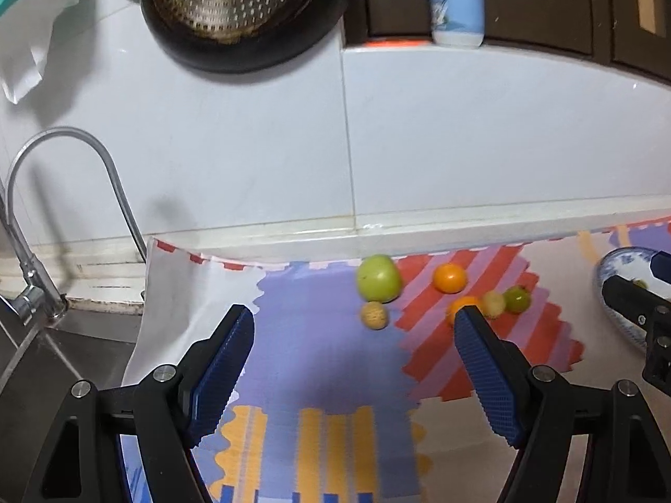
Measured across, the green apple at (x=379, y=276) comes to 0.043 m.
The real-world distance between the green apple at (x=379, y=276) and the blue-and-white plate at (x=628, y=262) is approximately 0.342 m.
The green apple at (x=379, y=276) appears at a camera distance of 0.305 m.
